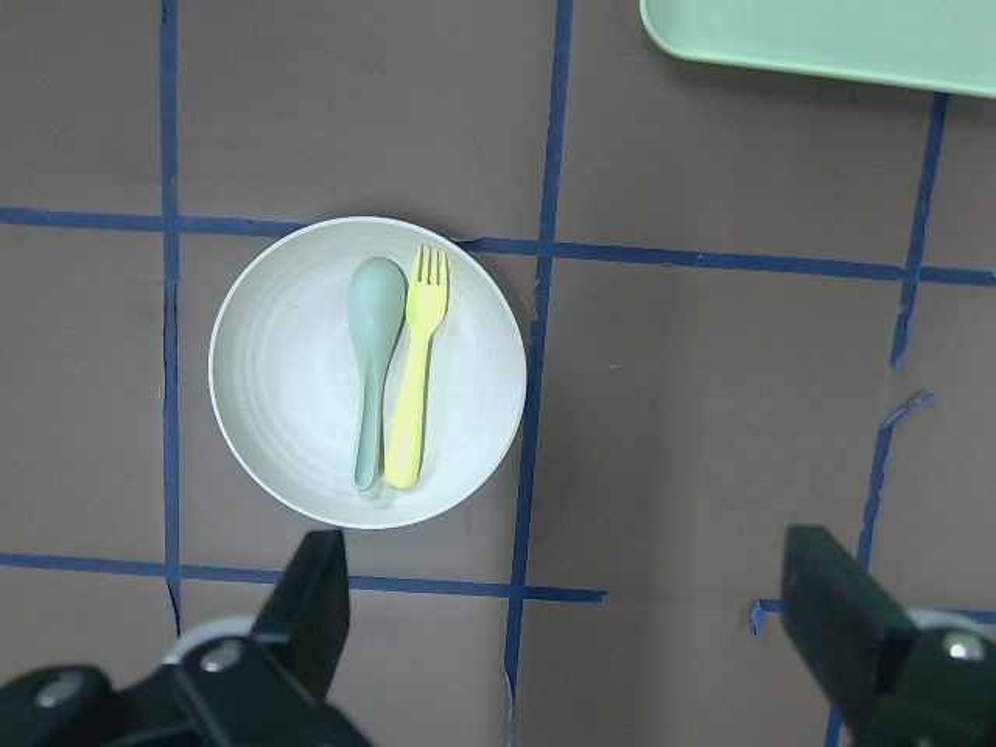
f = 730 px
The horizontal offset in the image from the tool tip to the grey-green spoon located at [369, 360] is 10.9 centimetres to the left.
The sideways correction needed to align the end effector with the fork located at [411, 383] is 8.2 centimetres to the left.
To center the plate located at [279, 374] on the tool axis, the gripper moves 17.0 centimetres to the left and 2.9 centimetres down.
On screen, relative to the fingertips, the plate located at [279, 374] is higher.
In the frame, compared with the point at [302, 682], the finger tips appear higher.
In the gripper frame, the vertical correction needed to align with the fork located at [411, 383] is 3.3 centimetres down.
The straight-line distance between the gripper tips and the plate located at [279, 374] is 35.8 centimetres.
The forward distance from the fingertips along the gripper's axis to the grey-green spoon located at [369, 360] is 31.0 centimetres.
